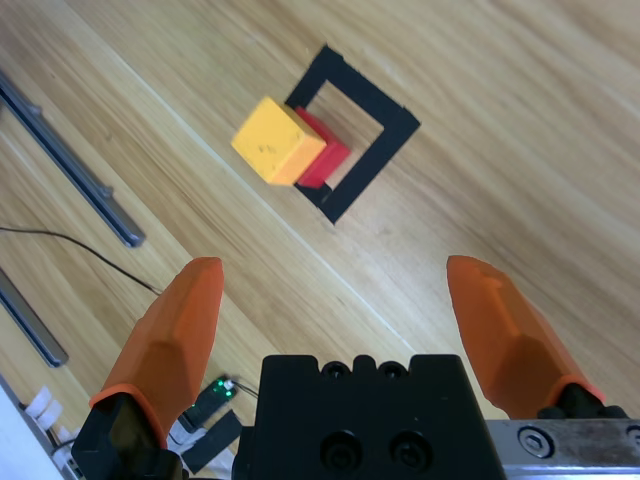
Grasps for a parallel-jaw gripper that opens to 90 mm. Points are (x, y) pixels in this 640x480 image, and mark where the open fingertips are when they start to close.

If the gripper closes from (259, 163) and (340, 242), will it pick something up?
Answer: No

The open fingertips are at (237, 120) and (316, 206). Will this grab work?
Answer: Yes

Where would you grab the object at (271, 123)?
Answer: [[250, 109], [333, 182]]

